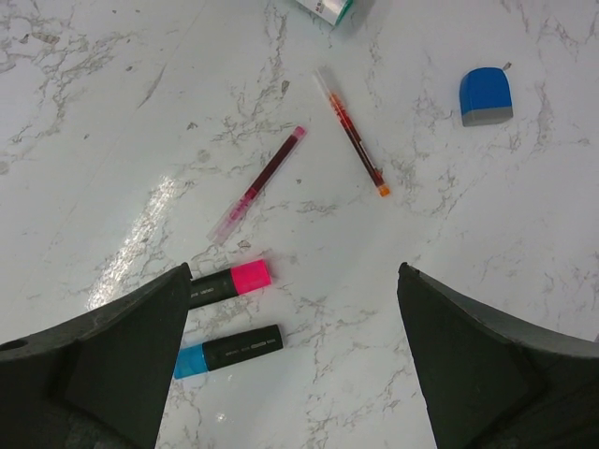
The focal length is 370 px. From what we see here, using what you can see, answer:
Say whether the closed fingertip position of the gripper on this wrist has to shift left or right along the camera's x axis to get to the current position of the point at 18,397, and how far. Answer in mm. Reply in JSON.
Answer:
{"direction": "left", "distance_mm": 43}

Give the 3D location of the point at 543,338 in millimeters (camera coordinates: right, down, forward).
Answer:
(52, 24, 77)

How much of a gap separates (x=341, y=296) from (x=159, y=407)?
25.9 cm

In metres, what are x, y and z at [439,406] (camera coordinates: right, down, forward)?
(0.042, 0.054, 0.108)

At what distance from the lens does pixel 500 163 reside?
37.1cm

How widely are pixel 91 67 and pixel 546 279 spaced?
503 millimetres

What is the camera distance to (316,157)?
36.4cm

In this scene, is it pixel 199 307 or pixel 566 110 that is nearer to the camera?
pixel 199 307

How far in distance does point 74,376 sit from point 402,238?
0.33 metres

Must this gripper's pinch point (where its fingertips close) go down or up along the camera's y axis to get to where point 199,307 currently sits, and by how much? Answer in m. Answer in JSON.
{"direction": "down", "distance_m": 0.057}

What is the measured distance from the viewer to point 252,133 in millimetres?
362

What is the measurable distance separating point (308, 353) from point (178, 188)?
0.673 feet

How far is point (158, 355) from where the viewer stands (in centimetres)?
11.6

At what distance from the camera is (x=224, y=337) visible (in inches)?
13.69

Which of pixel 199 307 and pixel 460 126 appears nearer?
pixel 199 307

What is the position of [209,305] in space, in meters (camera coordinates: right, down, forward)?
(-0.086, 0.078, 0.355)

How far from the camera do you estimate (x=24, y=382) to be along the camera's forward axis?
2.35 inches

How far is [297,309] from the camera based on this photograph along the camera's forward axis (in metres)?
0.36

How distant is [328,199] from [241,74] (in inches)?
5.97

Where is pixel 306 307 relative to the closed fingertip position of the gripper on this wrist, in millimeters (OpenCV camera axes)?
(10, 60, 210)

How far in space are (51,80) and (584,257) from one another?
1.852ft

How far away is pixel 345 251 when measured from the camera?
0.36 metres

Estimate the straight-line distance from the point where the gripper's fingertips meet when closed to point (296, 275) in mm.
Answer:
212

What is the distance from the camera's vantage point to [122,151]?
35.7cm
